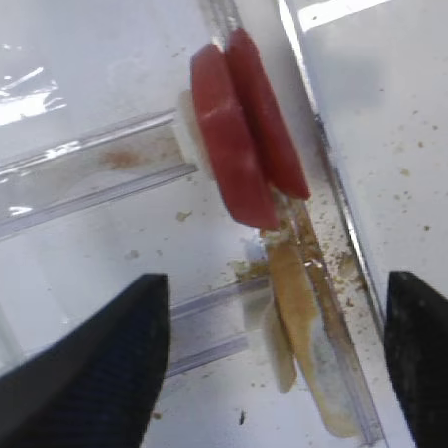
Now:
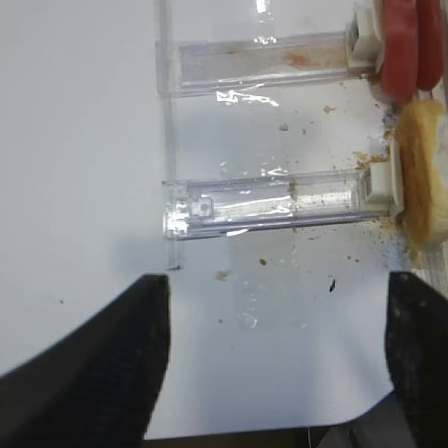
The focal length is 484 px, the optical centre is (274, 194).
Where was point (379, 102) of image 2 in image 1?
hidden
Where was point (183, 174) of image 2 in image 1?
[21, 346]
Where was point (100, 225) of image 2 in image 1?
out of view
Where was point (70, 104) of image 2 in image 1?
out of view
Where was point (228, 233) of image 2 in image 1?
hidden
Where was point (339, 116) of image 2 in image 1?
[198, 223]
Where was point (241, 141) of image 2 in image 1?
[81, 286]
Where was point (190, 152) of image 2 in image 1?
[19, 317]
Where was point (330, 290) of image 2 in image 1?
[241, 424]
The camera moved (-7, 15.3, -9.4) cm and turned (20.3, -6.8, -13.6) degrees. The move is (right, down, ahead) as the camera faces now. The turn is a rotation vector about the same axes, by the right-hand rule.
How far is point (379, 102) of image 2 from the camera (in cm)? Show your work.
Same point in image 1: hidden, so can't triangulate
Estimated depth: about 33.9 cm
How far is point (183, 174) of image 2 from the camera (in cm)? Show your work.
Same point in image 1: (21, 346)
Lens distortion: small
With the camera's turn undone = (21, 346) rotated by (-20.3, 6.8, 13.6) degrees = (3, 478)
Disparity in y = 478 - 174 = 304 px
Pixels from centre = 478 - 194 = 284 px
Depth = (focal length * move down - pixels from centre * move ahead) / disparity = (484 * 15.3 - 284 * (-9.4)) / 304 = (7405.2 - (-2669.6)) / 304 = 10074.8 / 304 = 33.1 cm
